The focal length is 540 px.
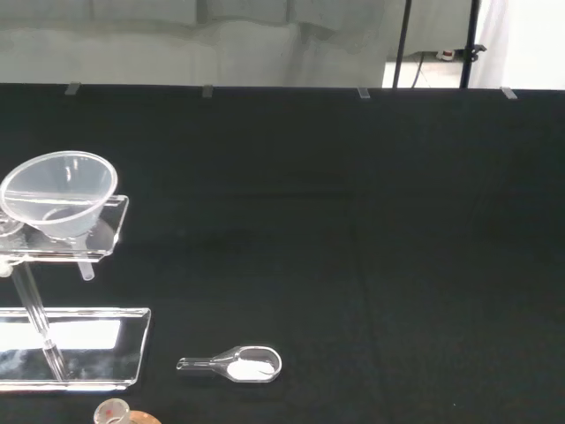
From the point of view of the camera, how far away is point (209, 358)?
568mm

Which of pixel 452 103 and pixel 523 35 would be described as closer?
pixel 452 103

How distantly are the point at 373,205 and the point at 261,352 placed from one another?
1.004 ft

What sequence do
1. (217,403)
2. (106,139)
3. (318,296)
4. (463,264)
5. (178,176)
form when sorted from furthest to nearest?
(106,139) > (178,176) > (463,264) > (318,296) > (217,403)

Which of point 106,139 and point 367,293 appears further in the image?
point 106,139

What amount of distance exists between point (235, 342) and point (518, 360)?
305 mm

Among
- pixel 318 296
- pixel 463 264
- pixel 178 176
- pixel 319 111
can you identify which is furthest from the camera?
pixel 319 111

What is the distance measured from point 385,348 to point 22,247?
1.224 ft

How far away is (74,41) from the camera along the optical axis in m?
1.33

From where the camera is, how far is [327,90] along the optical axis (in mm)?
1037

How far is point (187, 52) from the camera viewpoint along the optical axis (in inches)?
52.94

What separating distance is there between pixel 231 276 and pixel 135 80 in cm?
89.1

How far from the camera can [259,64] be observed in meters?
1.36

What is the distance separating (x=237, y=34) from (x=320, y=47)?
20.6 cm

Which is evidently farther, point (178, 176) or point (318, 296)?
point (178, 176)

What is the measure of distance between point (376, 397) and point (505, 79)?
110.3cm

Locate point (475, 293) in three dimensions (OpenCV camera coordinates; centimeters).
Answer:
(22.9, 9.8, 65.6)

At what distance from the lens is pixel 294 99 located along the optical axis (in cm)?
100.7

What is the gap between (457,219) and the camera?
76.0 cm

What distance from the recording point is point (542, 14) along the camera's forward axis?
1.28 metres

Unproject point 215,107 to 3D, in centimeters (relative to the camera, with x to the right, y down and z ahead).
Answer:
(-12.5, -19.0, 97.1)

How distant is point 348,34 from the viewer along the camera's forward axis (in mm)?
1329

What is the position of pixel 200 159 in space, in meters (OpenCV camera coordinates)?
(-0.133, -0.084, 0.846)
